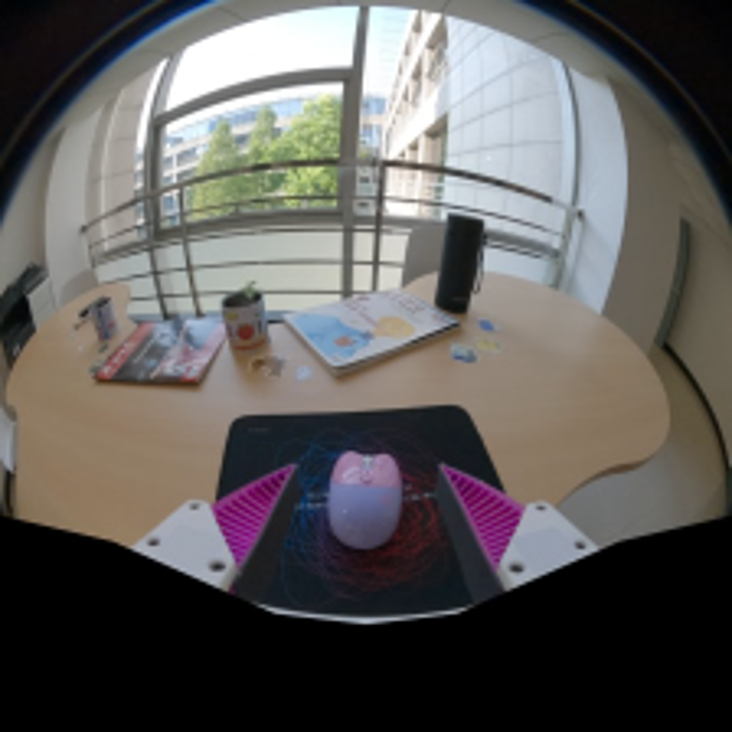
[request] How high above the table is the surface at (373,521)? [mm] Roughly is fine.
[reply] approx. 38mm
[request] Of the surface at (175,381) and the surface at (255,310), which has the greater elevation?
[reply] the surface at (255,310)
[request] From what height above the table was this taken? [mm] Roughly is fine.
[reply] approx. 262mm
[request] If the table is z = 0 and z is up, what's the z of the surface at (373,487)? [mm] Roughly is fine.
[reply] approx. 42mm
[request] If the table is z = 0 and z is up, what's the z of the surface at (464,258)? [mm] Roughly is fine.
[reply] approx. 123mm
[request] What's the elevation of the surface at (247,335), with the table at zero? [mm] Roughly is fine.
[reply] approx. 33mm
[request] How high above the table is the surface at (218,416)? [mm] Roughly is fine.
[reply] approx. 0mm
